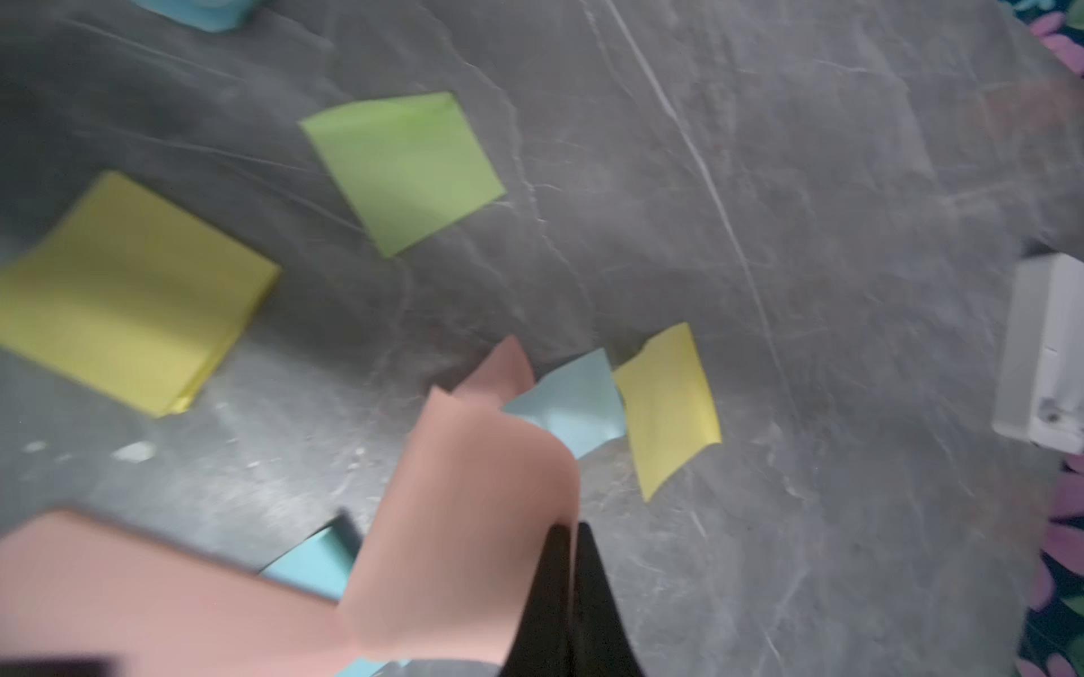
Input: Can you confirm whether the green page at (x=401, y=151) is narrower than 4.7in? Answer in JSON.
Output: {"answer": true}
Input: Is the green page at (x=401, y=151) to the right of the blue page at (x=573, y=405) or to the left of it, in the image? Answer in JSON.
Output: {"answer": "left"}
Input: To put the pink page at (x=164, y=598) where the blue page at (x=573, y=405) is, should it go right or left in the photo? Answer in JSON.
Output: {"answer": "right"}
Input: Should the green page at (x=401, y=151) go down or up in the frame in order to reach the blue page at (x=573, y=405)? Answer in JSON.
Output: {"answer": "down"}
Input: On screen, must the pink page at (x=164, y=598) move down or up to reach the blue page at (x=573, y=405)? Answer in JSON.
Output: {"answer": "up"}
